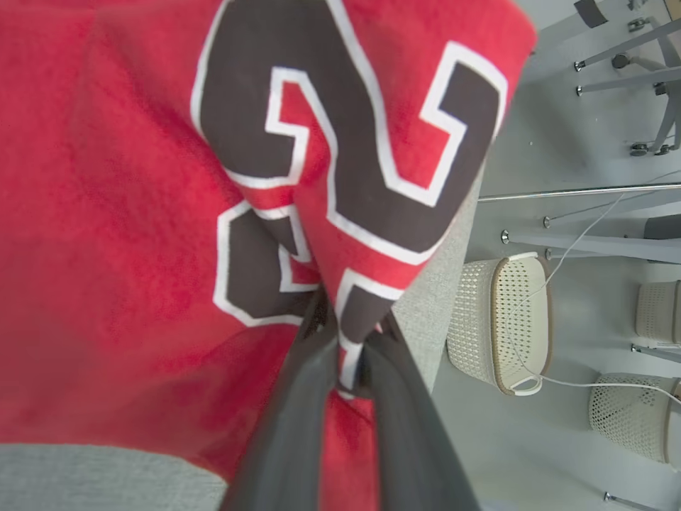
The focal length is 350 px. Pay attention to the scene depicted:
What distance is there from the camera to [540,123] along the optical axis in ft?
4.12

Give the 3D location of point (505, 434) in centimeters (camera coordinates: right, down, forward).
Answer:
(52.1, 56.9, 110.2)

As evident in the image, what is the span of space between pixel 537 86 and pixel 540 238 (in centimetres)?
55.4

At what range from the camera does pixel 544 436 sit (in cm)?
124.9

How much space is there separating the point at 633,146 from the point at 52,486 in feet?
7.48

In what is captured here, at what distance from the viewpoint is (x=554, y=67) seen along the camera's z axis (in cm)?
130.6

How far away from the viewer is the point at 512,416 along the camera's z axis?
44.84 inches

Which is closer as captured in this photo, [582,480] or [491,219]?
[491,219]

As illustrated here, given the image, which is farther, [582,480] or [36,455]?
[582,480]

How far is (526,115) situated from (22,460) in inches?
56.75

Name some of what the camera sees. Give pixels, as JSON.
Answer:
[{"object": "garment", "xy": [61, 213]}]

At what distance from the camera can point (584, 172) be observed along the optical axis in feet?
4.64

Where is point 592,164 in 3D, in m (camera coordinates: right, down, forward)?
(1.061, -0.384, 1.459)

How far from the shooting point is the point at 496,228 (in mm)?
1112

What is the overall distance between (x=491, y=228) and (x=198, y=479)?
108.7cm

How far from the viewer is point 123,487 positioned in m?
0.16

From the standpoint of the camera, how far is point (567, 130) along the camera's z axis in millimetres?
1355
